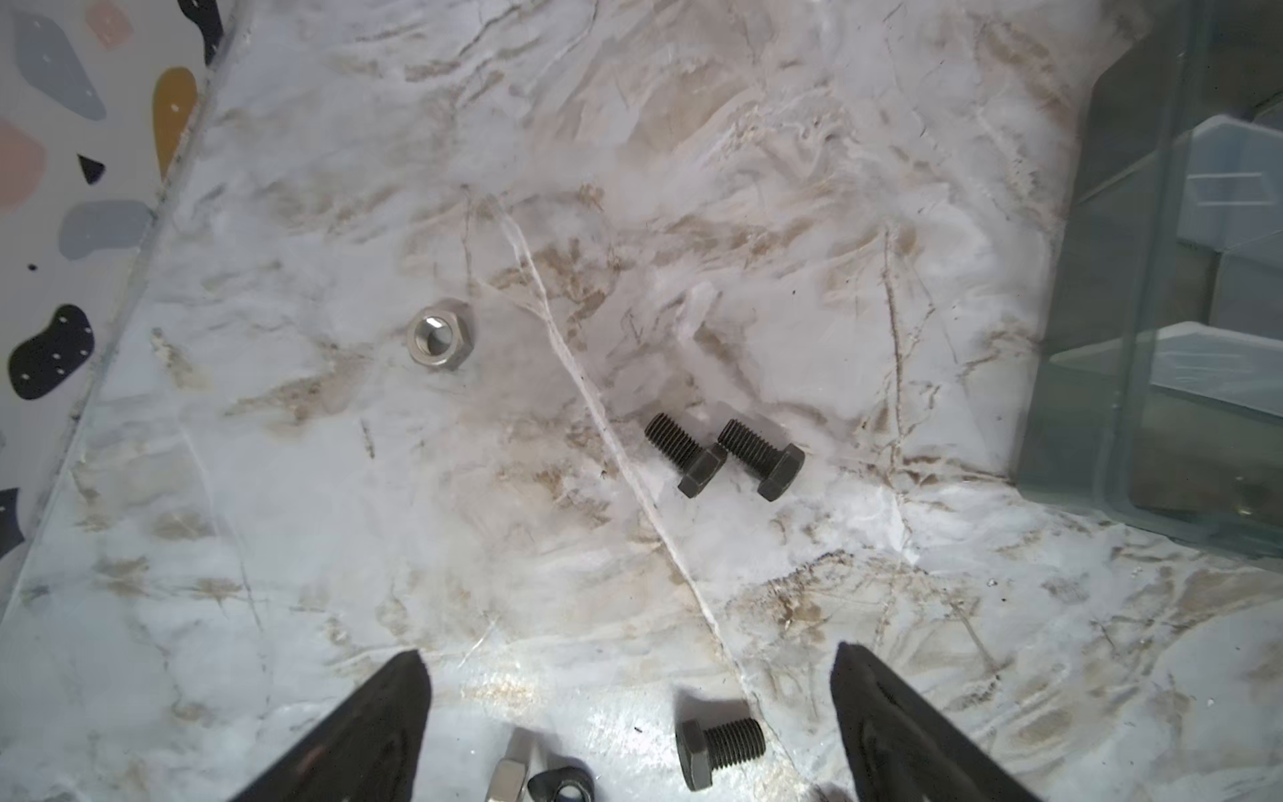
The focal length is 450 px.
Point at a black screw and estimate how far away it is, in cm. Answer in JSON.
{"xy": [772, 463], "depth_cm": 18.7}
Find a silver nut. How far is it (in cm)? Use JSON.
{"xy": [438, 341], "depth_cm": 20.8}
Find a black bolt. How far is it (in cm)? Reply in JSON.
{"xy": [728, 744], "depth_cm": 18.3}
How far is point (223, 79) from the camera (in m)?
0.22
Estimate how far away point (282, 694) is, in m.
0.20
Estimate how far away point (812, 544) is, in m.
0.20
